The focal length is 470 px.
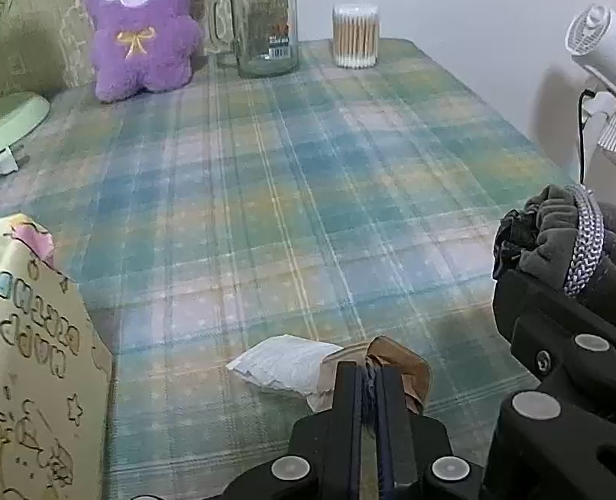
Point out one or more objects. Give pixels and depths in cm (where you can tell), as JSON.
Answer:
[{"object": "glass jar", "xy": [267, 18]}, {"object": "rolled white sock", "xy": [280, 366]}, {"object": "plaid tablecloth", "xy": [296, 179], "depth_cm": 34.7}, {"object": "purple plush toy", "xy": [139, 14], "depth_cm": 45.7}]

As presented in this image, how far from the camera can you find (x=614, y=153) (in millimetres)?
592

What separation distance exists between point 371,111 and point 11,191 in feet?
1.154

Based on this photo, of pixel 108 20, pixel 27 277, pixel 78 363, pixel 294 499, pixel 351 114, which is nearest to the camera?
pixel 294 499

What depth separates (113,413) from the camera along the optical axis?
0.206 metres

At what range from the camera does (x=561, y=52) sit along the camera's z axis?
678mm

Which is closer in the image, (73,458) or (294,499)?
(294,499)

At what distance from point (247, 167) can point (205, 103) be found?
0.504 feet

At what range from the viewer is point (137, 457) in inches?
7.41

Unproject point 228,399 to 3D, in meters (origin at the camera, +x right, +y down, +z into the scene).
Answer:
(-0.038, 0.069, 0.210)

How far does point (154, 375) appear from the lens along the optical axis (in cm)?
22.3

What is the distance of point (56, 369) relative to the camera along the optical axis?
15.8cm

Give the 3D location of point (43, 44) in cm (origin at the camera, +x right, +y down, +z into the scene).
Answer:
(-37.2, -27.9, 52.9)

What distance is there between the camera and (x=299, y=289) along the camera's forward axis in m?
0.261

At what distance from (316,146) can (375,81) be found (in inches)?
6.34

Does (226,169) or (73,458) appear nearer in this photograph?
(73,458)

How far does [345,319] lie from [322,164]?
0.510ft

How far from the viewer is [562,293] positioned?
101 mm
